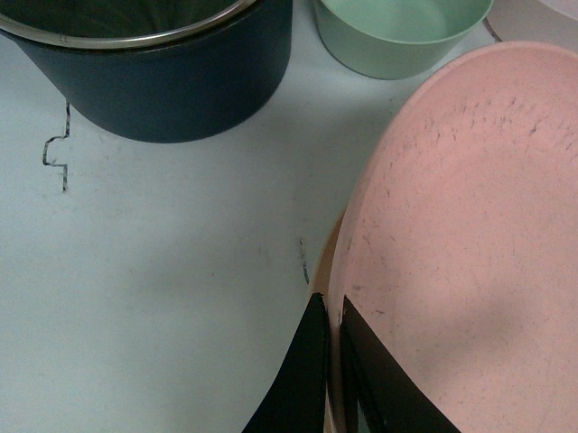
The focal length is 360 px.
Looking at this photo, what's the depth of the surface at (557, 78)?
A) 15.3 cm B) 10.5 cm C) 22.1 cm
A
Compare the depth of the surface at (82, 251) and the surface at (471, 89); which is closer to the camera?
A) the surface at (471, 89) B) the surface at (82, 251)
A
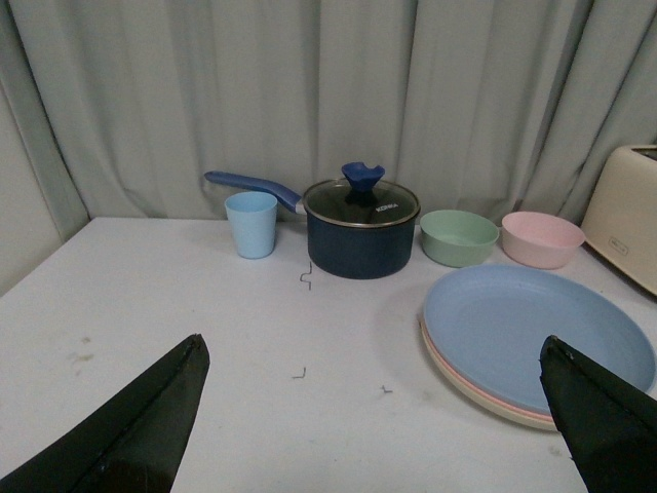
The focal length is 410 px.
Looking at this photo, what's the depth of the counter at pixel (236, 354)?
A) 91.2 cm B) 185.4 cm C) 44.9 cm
C
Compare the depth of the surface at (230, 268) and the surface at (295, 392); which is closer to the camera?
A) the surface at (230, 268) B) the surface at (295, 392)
B
